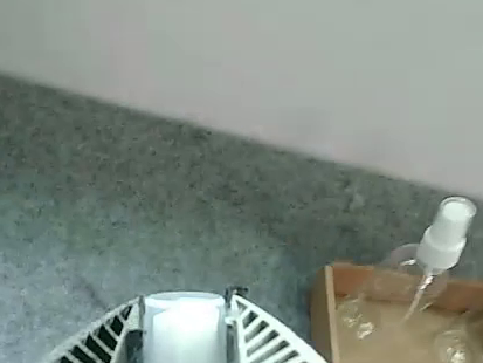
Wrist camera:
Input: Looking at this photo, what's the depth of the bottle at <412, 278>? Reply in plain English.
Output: The bottle at <412, 278> sits about 34.0cm away.
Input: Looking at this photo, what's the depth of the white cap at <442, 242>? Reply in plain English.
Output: The white cap at <442, 242> sits about 31.6cm away.
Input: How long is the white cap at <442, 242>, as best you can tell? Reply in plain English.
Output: It measures roughly 4.5cm.
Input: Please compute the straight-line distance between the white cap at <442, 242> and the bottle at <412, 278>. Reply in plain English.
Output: It's about 3.4cm.
